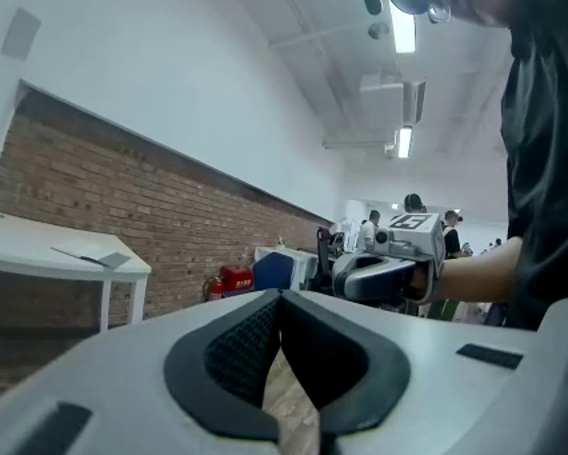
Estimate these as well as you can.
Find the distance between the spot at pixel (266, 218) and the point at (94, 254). 2.01 meters
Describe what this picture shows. A black gripper is seen up close in a large room with a brick and white wall, white tables, red objects near the wall, a person's arm holding a device on the right, and other people in the background.
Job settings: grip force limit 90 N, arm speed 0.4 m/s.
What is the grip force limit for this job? 90 N
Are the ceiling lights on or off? The ceiling lights are on.
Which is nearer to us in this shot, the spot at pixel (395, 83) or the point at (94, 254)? the point at (94, 254)
